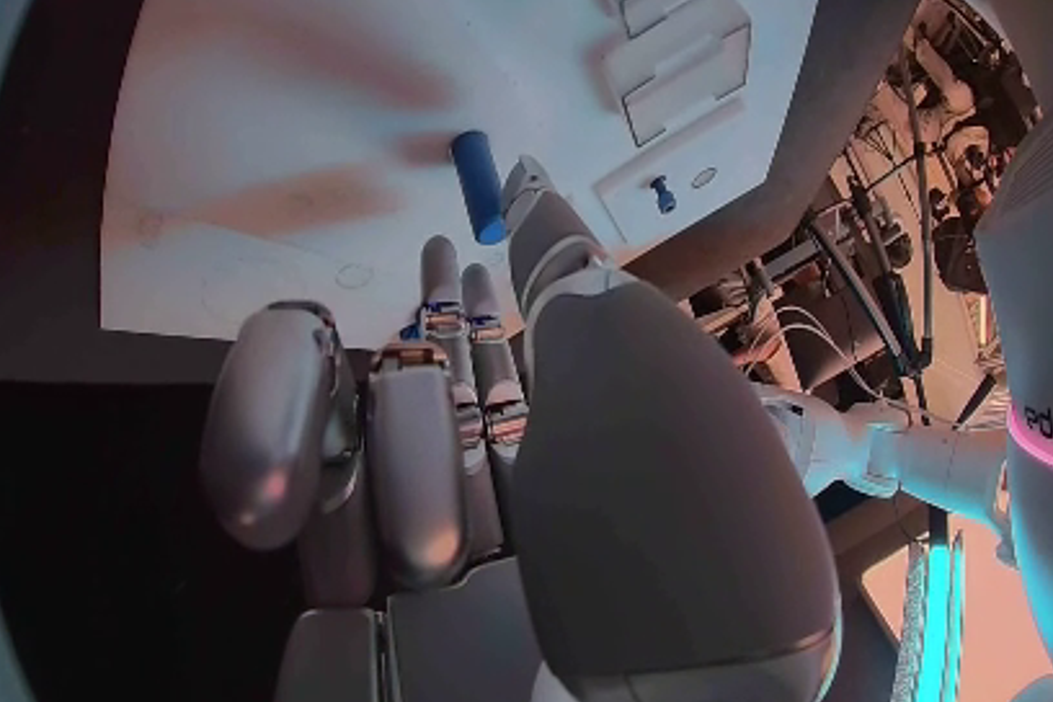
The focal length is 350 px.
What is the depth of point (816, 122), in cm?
25.0
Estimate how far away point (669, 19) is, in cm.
11.1
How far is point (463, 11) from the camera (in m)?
0.094
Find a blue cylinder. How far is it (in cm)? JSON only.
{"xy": [471, 153], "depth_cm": 13.2}
